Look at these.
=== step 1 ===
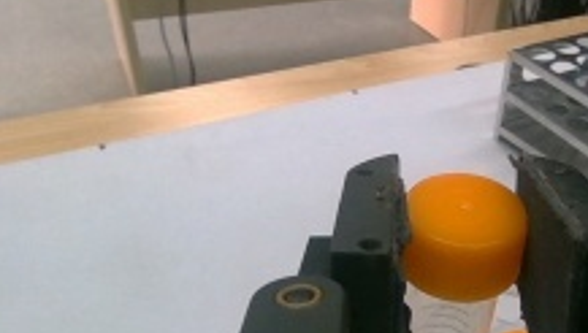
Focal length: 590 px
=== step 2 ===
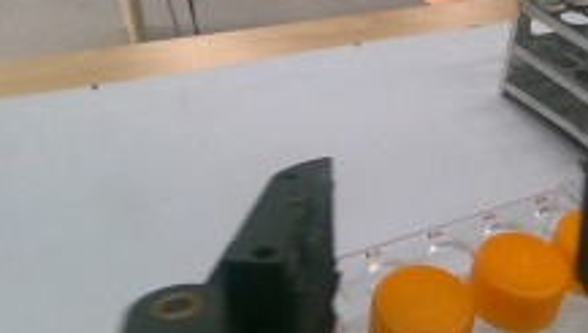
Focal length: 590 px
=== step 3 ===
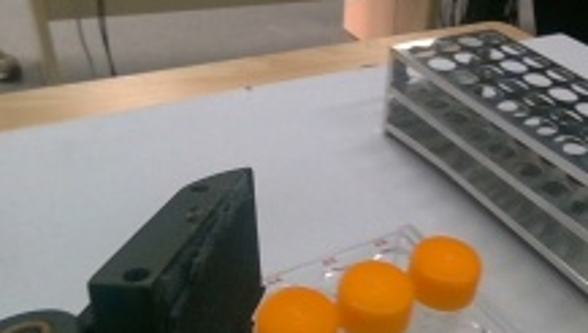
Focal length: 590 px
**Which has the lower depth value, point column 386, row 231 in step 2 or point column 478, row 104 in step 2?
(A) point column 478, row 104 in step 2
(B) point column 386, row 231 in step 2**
B

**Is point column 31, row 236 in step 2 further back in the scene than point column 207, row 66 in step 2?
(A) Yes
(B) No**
B

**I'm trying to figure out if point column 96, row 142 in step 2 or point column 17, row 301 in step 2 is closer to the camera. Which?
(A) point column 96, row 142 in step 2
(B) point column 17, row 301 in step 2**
B

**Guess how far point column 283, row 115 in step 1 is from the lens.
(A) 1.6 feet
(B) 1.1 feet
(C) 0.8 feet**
A

